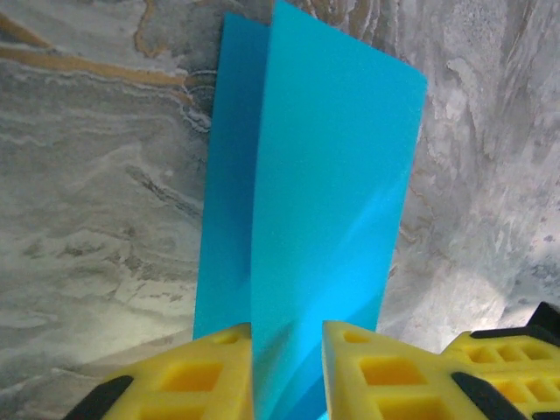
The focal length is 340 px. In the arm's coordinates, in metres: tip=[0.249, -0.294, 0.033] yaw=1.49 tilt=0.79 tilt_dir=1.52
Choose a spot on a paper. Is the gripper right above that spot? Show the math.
Paper: pixel (324, 175)
Where the gripper would land: (282, 335)
Gap right in the picture ≈ 0.023 m
Gap up in the picture ≈ 0.039 m
Picture right, in the arm's axes = (cos(yaw), sin(yaw)) = (cos(1.49), sin(1.49)) = (0.081, 0.997)
Picture up, in the arm's axes = (-sin(yaw), cos(yaw)) = (-0.997, 0.081)
Move = gap right · picture right + gap up · picture up = 0.023 · (0.081, 0.997) + 0.039 · (-0.997, 0.081) = (-0.037, 0.026) m
New position = tip + move = (0.249, -0.294) + (-0.037, 0.026) = (0.212, -0.268) m
Length of the move = √((-0.037)² + 0.026²) = 0.045 m
Lined up (within 0.02 m)? 0.045 ≥ 0.02, so no
